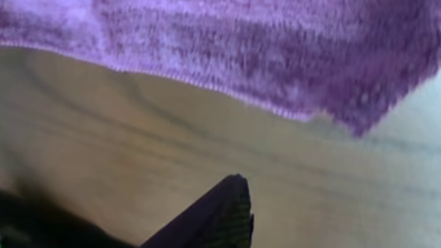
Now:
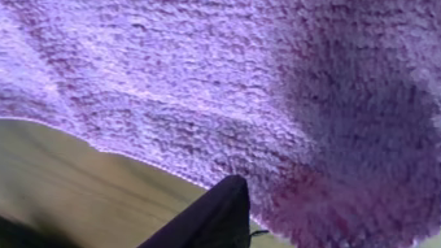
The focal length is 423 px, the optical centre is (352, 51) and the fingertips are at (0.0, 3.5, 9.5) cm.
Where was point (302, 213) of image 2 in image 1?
[322, 87]
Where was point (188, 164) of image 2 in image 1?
[203, 68]
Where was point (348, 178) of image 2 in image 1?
[351, 59]
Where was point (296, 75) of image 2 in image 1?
out of view
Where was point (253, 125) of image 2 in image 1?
[272, 25]
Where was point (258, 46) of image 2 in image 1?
out of view
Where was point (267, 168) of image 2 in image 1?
[274, 60]
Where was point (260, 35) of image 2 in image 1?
out of view
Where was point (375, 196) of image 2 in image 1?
[377, 68]
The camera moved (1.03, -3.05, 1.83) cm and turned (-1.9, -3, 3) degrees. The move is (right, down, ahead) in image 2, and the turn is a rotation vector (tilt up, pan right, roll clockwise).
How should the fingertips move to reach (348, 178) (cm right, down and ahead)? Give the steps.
Match in image 1: (351, 59)
Lens distortion: small
Without the rotation = (351, 59) rotated by (1.9, 3, -3) degrees = (373, 44)
Disparity in y = 44 - 178 = -134 px
Pixels from centre = 44 - 51 = -7 px
Depth = (focal length * move down - pixels from centre * move ahead) / disparity = (423 * (-3.05) - (-7) * 1.83) / (-134) = (-1290.15 - (-12.81)) / (-134) = -1277.34 / (-134) = 9.5 cm
Right of the camera = (x - centre x) * depth / focal length = (348 - 352) * 9.5 / 423 = -0.1 cm
Down from the camera = (y - centre y) * depth / focal length = (178 - 51) * 9.5 / 423 = 2.9 cm
From the fingertips = (right, down, depth) - fingertips = (-0.1, 2.9, 9.5) - (0.0, 3.5, 9.5) = (-0.1, -0.6, 0.0) cm
Between the fingers? yes
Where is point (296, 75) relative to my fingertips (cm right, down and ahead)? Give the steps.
Match in image 1: out of view, so can't triangulate
Estimated depth: about 9.6 cm
Right of the camera = (x - centre x) * depth / focal length = (296 - 352) * 9.6 / 423 = -1.3 cm
Down from the camera = (y - centre y) * depth / focal length = (75 - 51) * 9.6 / 423 = 0.5 cm
From the fingertips = (right, down, depth) - fingertips = (-1.3, 0.5, 9.6) - (0.0, 3.5, 9.5) = (-1.3, -3.0, 0.1) cm
Between the fingers? no
